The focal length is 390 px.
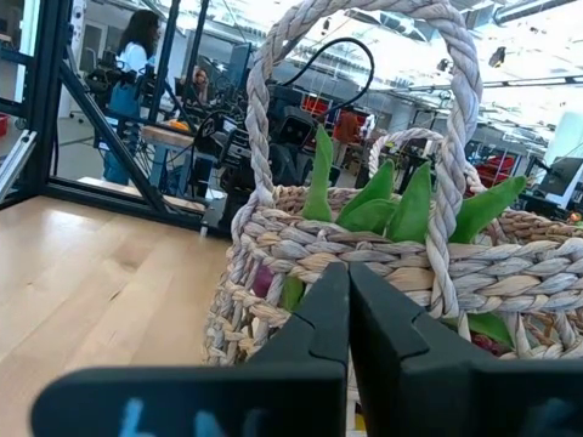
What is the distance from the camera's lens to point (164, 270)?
0.591 m

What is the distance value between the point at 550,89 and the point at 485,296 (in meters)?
5.221

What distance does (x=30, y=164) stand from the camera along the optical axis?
0.731m

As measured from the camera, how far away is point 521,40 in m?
4.286

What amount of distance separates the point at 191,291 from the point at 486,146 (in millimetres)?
4811

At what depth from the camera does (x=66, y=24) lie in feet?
2.281

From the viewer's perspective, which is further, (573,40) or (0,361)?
(573,40)

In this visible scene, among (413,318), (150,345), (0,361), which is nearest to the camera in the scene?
(413,318)

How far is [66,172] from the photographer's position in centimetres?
79.5

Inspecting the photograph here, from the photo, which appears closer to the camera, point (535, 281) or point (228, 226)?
point (535, 281)

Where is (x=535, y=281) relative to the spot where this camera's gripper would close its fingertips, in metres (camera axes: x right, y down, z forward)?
(0.090, 0.009, 0.054)

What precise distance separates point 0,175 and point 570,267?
2.631 feet

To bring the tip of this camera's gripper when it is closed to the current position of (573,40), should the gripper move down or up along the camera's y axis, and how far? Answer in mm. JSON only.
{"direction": "up", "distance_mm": 1960}

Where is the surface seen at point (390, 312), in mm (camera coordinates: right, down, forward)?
(19, 18, 75)

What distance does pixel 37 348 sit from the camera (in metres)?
0.370

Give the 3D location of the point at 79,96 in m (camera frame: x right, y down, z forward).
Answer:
(-0.391, -0.226, 0.734)

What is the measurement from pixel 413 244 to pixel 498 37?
17.261ft

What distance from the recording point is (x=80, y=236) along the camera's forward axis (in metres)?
0.622

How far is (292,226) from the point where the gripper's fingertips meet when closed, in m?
0.075

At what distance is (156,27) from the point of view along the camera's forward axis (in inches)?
120.85

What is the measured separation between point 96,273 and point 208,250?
0.213 m

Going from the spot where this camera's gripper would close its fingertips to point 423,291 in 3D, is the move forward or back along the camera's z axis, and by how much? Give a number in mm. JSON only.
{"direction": "forward", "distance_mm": 49}

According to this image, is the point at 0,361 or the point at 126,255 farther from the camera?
the point at 126,255

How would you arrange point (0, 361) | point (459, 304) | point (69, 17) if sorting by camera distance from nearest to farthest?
1. point (459, 304)
2. point (0, 361)
3. point (69, 17)

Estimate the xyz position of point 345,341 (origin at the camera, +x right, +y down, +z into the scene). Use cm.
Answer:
(0.9, 2.0, 6.5)

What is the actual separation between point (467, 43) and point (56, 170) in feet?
2.717

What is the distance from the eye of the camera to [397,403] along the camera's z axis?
6.6 centimetres
